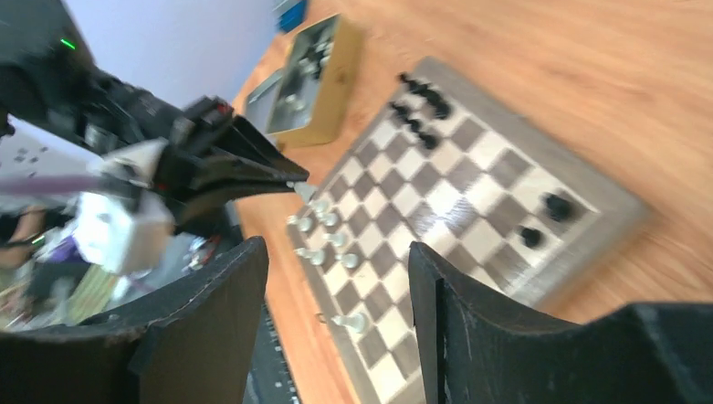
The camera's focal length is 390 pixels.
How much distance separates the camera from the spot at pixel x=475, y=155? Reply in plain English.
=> In camera coordinates, the spot at pixel x=475, y=155 has a depth of 36.9 centimeters.
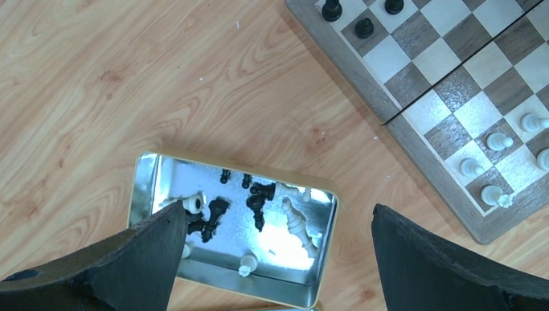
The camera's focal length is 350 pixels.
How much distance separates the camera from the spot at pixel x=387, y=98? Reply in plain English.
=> In camera coordinates, the spot at pixel x=387, y=98 has a depth of 30.7 centimeters.
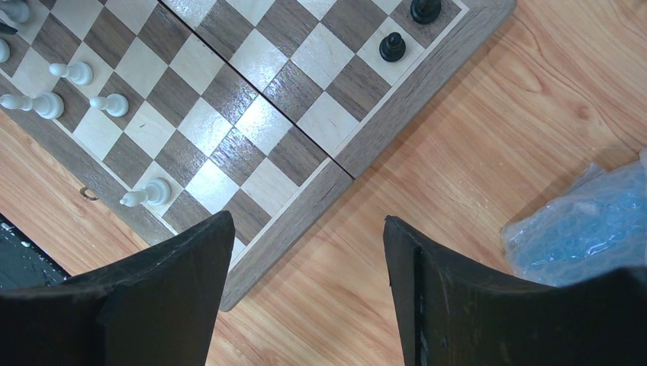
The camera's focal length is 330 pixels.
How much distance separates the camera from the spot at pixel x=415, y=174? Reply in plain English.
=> In camera coordinates, the spot at pixel x=415, y=174 has a depth of 23.5 centimeters.
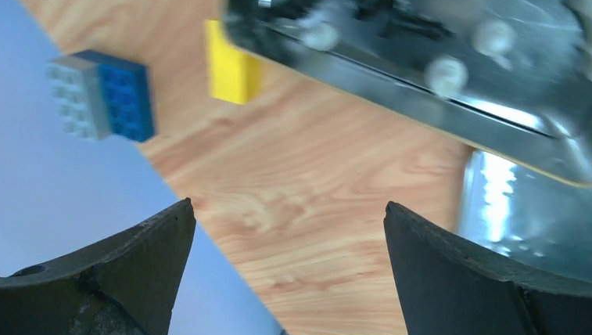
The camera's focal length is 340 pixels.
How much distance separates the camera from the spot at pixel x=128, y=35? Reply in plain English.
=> In camera coordinates, the spot at pixel x=128, y=35 has a depth of 26.0 centimeters.
